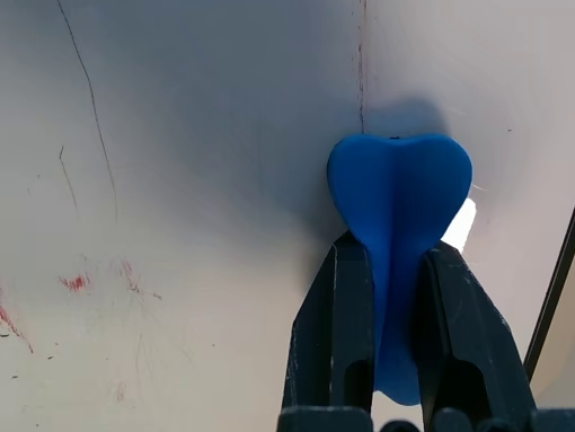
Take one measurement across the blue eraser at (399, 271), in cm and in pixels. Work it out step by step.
Real size ≈ 6.8 cm
Edges: (399, 138), (399, 402)
Apparent size = 402 − 138 = 264 px
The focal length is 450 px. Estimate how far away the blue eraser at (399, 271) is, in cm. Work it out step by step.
Distance = focal length × real size / apparent size = 450 × 6.8 / 264 = 11.6 cm
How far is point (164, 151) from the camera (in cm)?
11.4
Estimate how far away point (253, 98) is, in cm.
11.4
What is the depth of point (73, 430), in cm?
15.1
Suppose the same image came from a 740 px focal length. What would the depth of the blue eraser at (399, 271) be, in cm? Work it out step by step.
Distance = focal length × real size / apparent size = 740 × 6.8 / 264 = 19.1 cm
